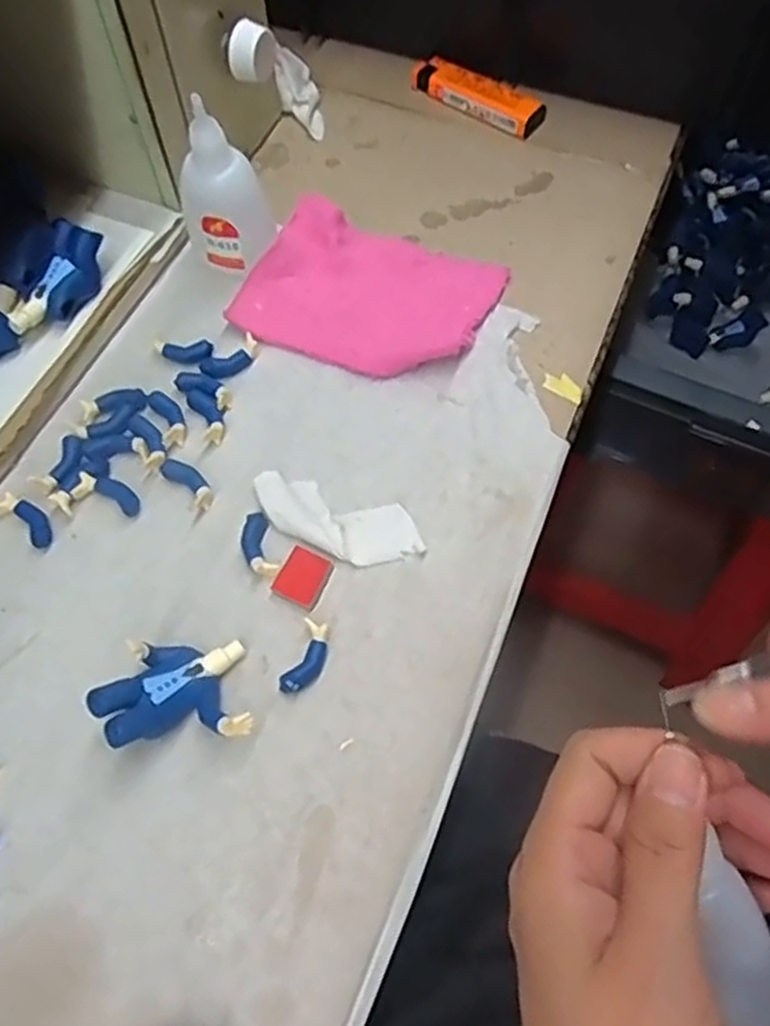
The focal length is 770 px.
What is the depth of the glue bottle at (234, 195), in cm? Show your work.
Edge pixels: (190, 96), (254, 264)
True size: about 8.4 cm
Apparent size = sqrt((254 - 190)^2 + (264 - 96)^2) = 180 px
Distance from the camera = focal length * true size / apparent size = 770 * 8.4 / 180 = 35.9 cm
